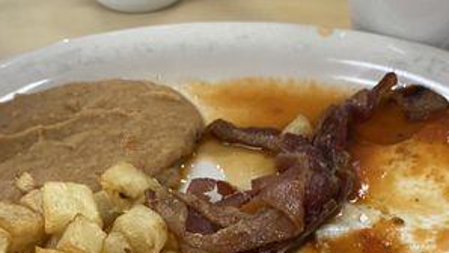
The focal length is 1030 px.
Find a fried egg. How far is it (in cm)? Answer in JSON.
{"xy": [430, 246], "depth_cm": 27.7}
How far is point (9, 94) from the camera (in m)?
0.343
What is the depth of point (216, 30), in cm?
36.3
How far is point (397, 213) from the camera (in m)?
0.291
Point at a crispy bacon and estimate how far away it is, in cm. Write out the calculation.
Position in the image: (287, 187)
Edge pixels: (184, 241), (428, 91)
Size in pixels = √((428 - 184)² + (241 - 91)²) = 286 px
Actual size ≈ 8.4 cm
Distance = focal length × actual size / size in pixels = 1030 × 8.4 / 286 = 30.3 cm
